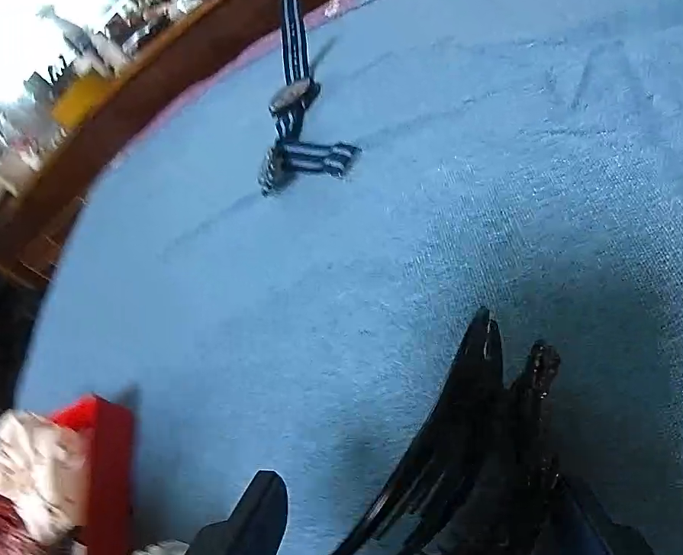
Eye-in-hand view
What's the distance from my viewpoint to the surface at (504, 345)? Reply in plain English.
From the lens, the surface at (504, 345) is about 154 mm away.
Is the surface at (192, 162) set back farther from the camera than the surface at (105, 415)?
yes
The surface at (123, 540) vs the surface at (277, 524), which is nearer the lens? Reply in plain English.
Between the surface at (123, 540) and the surface at (277, 524), the one closer to the camera is the surface at (277, 524).
How far does the surface at (70, 554) lie from the point of view of this shot? Reply in plain English.
Seen from the camera, the surface at (70, 554) lies at a depth of 212 mm.
Kindly provide the distance between the surface at (123, 540) and the surface at (192, 162). Reply in plain English.
The straight-line distance between the surface at (123, 540) and the surface at (192, 162) is 323 mm.
Tell me how far it is between the surface at (105, 415) and the surface at (504, 345). Reply in plain English.
The real-world distance between the surface at (105, 415) and the surface at (504, 345) is approximately 214 mm.
